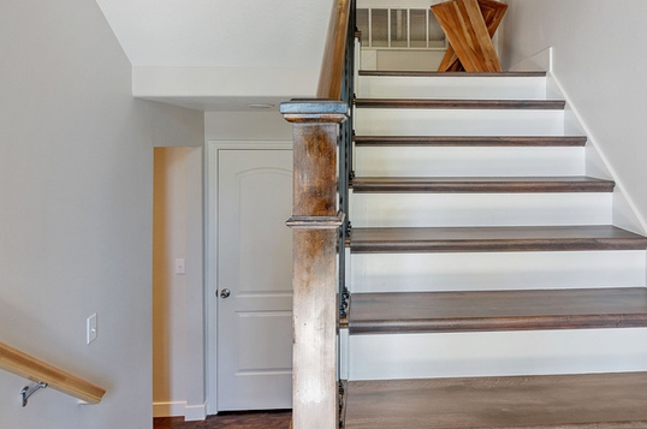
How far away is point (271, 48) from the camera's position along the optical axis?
2.77 meters

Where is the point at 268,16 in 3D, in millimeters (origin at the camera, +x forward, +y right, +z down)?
(2572, -239, -904)

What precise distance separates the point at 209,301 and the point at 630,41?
3.54 m

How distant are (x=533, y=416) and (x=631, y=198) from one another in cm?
95

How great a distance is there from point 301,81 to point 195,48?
1.72 ft

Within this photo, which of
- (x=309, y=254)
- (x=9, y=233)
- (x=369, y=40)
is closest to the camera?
(x=309, y=254)

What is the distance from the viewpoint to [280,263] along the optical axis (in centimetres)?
449

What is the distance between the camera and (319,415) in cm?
111

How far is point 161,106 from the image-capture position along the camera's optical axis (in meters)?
3.47

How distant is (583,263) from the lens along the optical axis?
1.79 meters

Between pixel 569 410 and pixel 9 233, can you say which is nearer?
pixel 569 410

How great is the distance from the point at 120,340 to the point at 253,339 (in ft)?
5.43

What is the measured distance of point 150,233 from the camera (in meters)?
3.37

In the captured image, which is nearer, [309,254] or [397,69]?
[309,254]

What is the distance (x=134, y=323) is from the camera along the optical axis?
10.4 ft

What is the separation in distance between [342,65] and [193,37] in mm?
1601

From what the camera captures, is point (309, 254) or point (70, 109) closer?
point (309, 254)

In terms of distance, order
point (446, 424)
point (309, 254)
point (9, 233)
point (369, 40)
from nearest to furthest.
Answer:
1. point (309, 254)
2. point (446, 424)
3. point (9, 233)
4. point (369, 40)

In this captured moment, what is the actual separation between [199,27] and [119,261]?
1188 millimetres

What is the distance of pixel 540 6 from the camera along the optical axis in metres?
2.90

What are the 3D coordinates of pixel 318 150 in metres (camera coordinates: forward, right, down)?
(1.07, -0.01, -0.12)

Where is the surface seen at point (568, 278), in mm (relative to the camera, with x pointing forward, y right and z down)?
(1800, 801, 207)

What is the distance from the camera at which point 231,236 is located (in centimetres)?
451
